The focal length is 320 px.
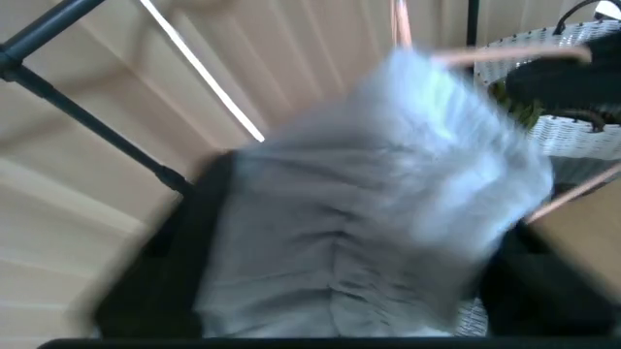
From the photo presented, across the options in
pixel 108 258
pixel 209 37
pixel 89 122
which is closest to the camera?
pixel 89 122

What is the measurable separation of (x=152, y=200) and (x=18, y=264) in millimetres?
354

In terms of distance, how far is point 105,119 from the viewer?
26.52 inches

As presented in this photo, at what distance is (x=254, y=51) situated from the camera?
2.470 ft

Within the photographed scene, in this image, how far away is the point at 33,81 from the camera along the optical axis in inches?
16.67

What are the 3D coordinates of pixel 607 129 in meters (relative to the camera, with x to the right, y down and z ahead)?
(0.685, -0.101, 0.708)

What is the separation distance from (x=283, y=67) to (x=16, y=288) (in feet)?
3.144

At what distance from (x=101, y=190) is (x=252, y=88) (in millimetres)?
446

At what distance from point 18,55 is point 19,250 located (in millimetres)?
622

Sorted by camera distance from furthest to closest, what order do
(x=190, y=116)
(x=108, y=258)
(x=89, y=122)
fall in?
1. (x=108, y=258)
2. (x=190, y=116)
3. (x=89, y=122)

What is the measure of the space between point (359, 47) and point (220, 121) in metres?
0.430

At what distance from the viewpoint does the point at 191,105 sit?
77.7 cm

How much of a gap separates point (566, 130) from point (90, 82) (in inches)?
42.64

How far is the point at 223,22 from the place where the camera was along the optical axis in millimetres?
683

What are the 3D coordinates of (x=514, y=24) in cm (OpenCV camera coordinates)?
(77.4, -55.1, 115.7)

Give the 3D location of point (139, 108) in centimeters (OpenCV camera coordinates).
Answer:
(-37.8, -15.2, 72.6)

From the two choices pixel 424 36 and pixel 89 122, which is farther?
pixel 424 36

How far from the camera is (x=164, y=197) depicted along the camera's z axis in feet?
3.013

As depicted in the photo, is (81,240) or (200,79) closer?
(200,79)

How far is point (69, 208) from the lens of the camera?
80.4 cm

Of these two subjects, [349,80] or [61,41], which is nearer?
[61,41]

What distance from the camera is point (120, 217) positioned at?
2.826ft

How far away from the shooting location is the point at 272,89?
2.767ft
